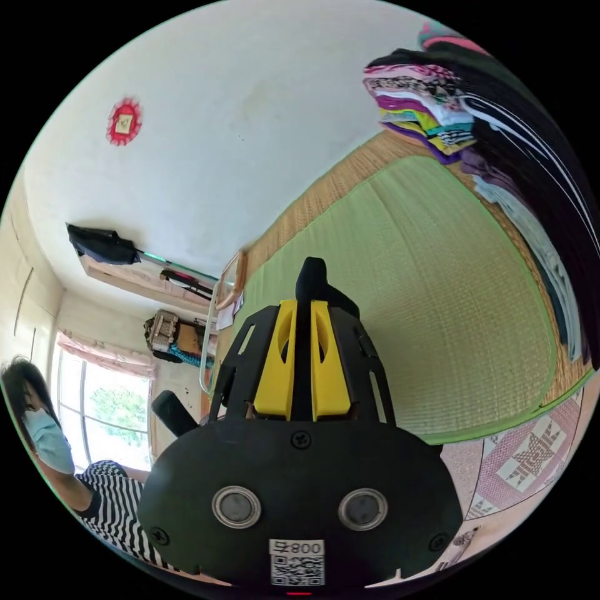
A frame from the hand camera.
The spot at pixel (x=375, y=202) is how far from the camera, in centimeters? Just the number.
55.2
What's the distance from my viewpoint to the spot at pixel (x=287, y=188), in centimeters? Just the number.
95.9
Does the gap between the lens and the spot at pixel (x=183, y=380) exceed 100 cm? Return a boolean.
True
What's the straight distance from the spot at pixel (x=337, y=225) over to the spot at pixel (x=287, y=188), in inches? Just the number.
21.6
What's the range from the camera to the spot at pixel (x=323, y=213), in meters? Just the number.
0.773
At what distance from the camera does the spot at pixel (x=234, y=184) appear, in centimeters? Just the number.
89.4
